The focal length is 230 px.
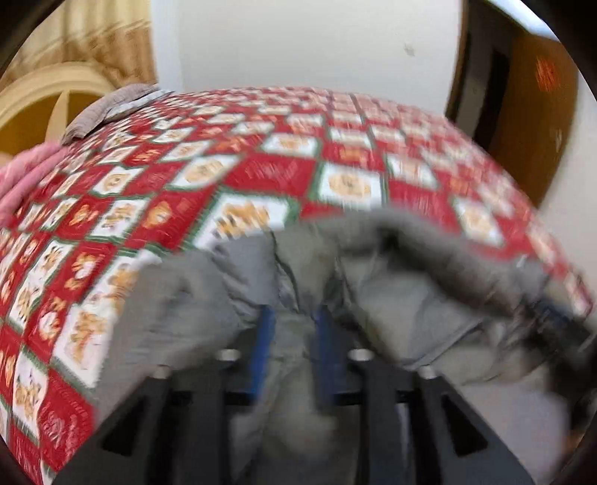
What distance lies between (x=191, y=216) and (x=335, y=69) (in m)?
1.905

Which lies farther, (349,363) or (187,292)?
(187,292)

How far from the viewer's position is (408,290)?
5.03 inches

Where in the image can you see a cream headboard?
[49,93]

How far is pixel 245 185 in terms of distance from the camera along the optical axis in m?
0.248

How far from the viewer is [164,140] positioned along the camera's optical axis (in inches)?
15.64

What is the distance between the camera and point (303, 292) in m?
0.140

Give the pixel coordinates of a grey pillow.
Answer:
(105, 107)

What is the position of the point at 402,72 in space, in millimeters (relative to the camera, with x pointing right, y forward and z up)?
(903, 1261, 1491)

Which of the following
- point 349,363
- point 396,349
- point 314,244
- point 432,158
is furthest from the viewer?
point 432,158

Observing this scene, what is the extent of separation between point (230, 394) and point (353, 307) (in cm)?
8.6

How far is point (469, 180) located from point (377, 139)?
20.3 centimetres

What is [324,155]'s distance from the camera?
0.306 metres

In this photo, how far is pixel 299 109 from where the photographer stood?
20.95 inches

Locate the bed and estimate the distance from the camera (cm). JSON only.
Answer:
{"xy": [261, 175], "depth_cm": 26.0}

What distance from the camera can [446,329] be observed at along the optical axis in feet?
0.371

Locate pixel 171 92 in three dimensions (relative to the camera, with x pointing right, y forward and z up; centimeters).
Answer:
(-73.8, 98.9, 98.4)

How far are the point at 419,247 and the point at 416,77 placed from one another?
2076 mm

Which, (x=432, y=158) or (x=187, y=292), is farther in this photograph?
(x=432, y=158)

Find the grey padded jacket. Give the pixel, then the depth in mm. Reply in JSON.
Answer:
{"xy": [410, 295], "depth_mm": 125}

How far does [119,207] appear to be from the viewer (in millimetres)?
244
